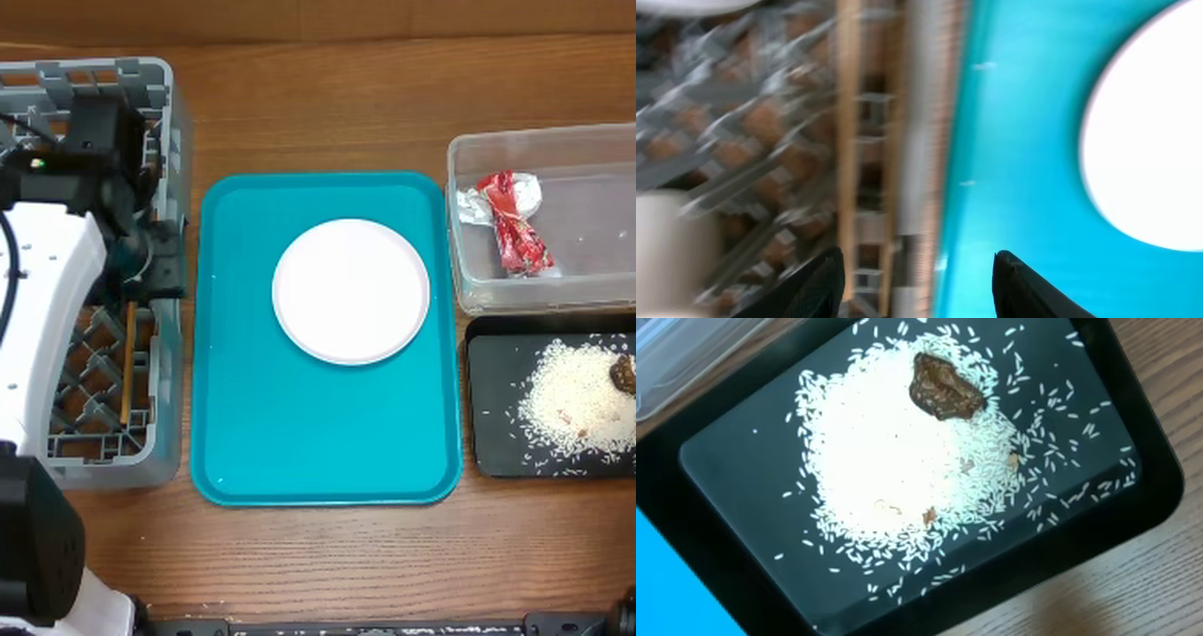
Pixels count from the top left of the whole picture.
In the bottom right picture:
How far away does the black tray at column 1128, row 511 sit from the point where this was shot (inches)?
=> Roughly 11.8 inches from the viewpoint.
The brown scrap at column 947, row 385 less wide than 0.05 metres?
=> yes
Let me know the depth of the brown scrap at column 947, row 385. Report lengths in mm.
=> Roughly 283 millimetres from the viewpoint.
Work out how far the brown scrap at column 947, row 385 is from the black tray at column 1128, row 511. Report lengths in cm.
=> Straight line: 13.1 centimetres.
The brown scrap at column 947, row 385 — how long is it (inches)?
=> I'd guess 1.7 inches.
